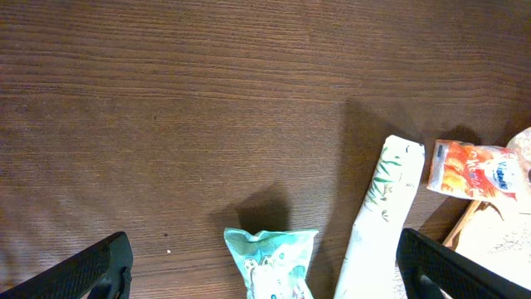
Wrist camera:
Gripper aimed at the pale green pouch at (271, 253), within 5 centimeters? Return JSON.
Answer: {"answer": false}
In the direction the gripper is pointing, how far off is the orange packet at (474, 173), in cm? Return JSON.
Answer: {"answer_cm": 15.1}
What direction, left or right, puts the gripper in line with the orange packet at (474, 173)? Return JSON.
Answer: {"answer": "right"}
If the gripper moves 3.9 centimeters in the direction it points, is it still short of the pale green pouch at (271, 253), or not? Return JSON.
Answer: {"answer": true}
